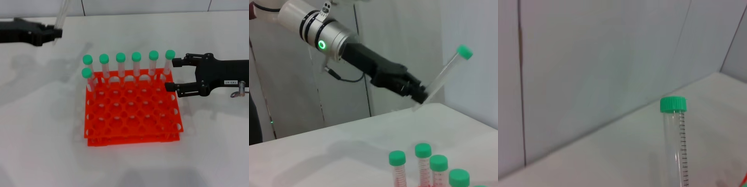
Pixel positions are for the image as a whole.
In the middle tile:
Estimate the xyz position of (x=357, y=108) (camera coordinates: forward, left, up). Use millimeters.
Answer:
(2507, 143, -135)

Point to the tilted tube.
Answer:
[443,76]

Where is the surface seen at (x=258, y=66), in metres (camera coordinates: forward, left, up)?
(2.199, 0.881, 0.203)

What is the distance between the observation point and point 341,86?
2410mm

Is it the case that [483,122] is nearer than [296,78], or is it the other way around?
[483,122]

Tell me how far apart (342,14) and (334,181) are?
1863mm

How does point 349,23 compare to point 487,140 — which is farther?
point 349,23

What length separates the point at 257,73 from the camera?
2212mm

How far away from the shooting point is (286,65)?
2.244 meters

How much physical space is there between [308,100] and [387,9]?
1.107 metres

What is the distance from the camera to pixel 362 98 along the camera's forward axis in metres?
2.492

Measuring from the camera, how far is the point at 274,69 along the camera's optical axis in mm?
2232

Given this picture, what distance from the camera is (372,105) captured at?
7.937 feet

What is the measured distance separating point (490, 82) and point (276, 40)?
1.849 m

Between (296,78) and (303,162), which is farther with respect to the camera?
(296,78)

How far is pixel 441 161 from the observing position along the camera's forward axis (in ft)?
1.066

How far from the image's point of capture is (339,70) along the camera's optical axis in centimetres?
236.2

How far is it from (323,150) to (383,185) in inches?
8.57
